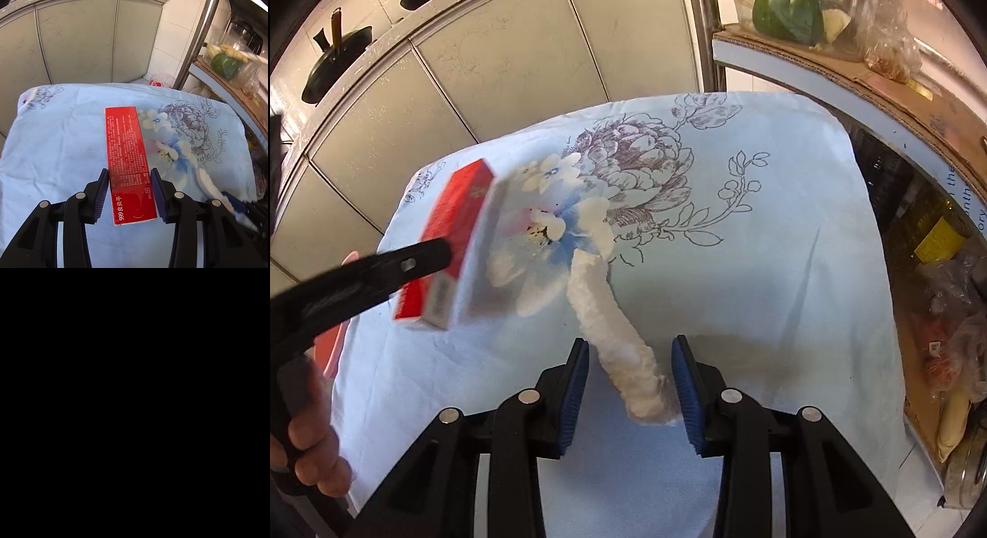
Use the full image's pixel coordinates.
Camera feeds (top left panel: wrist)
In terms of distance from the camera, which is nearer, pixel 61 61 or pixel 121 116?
pixel 121 116

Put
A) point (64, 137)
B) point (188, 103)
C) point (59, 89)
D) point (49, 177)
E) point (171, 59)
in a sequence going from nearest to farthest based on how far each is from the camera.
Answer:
point (49, 177), point (64, 137), point (59, 89), point (188, 103), point (171, 59)

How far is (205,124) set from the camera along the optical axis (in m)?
0.235

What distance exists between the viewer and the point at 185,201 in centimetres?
6.9

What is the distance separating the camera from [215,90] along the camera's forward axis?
1.161ft

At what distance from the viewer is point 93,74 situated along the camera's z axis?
27.16 inches

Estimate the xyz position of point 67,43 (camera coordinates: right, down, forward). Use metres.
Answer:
(-0.307, -0.427, 0.418)

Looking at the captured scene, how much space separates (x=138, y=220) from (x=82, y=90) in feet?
0.740

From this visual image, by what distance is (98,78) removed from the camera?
0.746m

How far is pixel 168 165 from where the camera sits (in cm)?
18.1

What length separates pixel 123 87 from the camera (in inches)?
9.25

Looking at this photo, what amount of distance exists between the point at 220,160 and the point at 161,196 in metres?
0.188

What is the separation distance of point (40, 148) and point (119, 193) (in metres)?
0.144

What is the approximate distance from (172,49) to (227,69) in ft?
1.961

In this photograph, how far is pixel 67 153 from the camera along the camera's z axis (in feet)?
0.536

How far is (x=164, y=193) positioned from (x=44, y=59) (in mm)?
653

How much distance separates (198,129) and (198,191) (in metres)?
0.119

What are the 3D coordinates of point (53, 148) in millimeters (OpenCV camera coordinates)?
(-121, 20, 163)

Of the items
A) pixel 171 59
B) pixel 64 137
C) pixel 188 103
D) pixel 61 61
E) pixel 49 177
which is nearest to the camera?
pixel 49 177

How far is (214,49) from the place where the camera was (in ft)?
0.980

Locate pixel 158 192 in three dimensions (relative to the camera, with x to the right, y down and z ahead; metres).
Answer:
(0.019, 0.046, 0.092)

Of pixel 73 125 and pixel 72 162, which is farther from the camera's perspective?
pixel 73 125

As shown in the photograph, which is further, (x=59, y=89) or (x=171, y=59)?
(x=171, y=59)
